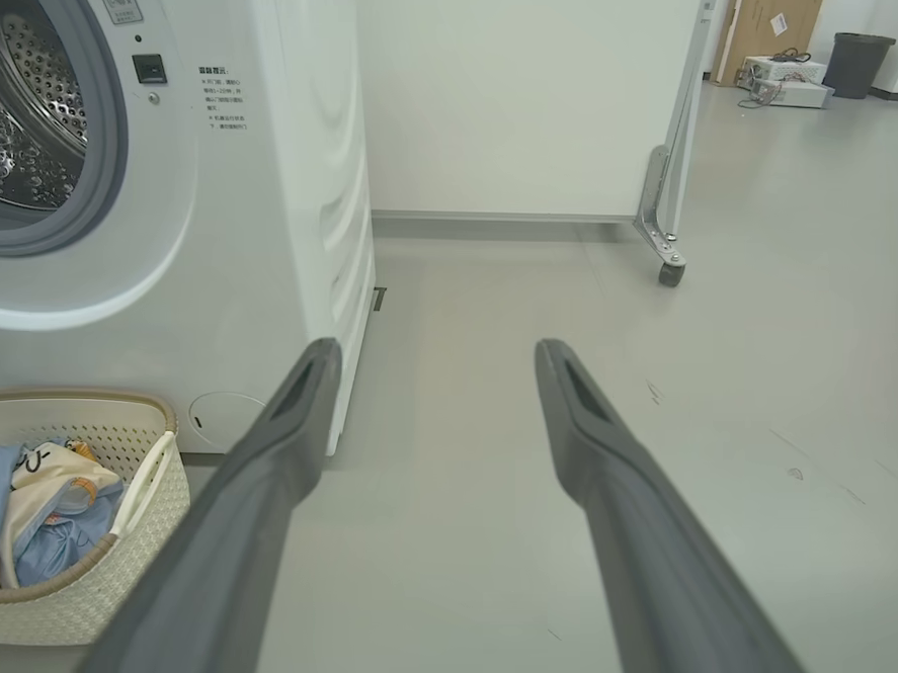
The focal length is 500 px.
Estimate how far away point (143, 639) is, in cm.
5.5
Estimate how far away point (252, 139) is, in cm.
39.1
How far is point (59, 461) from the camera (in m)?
0.525
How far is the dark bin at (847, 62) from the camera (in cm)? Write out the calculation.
Actual size ≈ 21.7 cm
Edge pixels: (830, 58), (878, 71)
Apparent size = √((878 - 830)² + (71 - 58)²) = 50 px
Depth = focal length × actual size / apparent size = 500 × 21.7 / 50 = 217.0 cm
